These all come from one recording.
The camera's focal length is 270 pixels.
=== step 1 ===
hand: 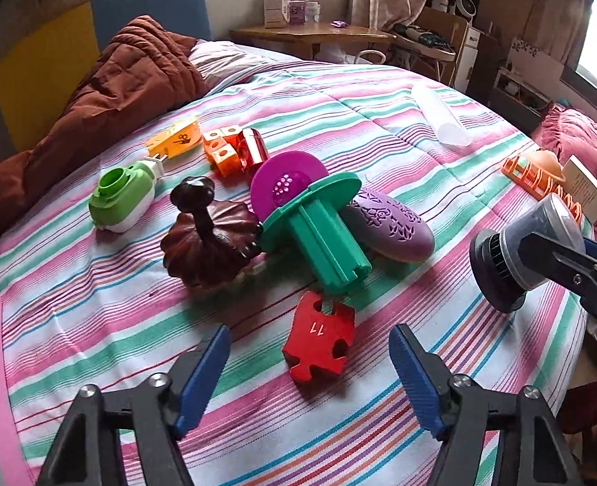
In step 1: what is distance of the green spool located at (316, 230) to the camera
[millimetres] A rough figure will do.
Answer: Looks like 143 millimeters.
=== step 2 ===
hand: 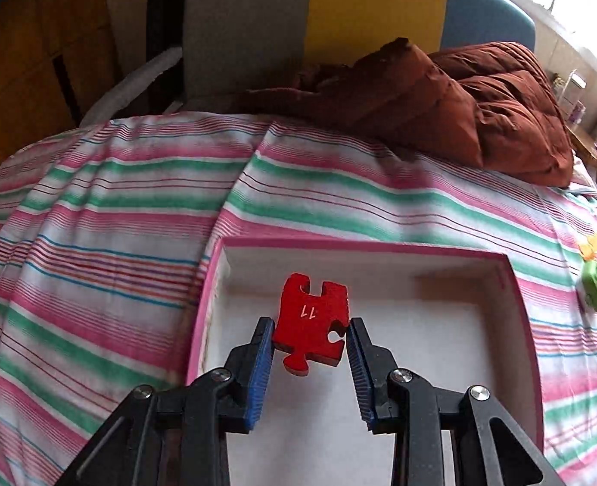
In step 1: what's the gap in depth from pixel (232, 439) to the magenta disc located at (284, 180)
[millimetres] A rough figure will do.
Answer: By about 69 millimeters.
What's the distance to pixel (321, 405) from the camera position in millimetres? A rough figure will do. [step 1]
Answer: Close to 116 millimeters.
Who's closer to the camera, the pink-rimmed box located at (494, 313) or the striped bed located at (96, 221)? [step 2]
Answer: Should be the pink-rimmed box.
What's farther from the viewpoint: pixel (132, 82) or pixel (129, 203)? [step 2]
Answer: Pixel (132, 82), it's more distant.
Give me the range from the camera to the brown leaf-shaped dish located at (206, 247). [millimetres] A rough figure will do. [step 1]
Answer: Close to 139 millimeters.
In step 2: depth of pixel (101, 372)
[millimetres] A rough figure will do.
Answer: Somewhere near 121 millimeters.
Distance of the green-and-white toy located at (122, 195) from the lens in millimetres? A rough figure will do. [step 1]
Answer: Looks like 176 millimeters.
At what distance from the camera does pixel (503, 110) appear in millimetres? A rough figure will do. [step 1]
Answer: It's roughly 1590 millimeters from the lens.
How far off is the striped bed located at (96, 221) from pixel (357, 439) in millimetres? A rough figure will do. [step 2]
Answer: It comes to 260 millimeters.
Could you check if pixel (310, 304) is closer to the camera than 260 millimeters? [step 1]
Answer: yes
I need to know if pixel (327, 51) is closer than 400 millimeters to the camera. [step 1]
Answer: no
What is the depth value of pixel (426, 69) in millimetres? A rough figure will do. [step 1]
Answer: Roughly 1418 millimeters from the viewpoint.
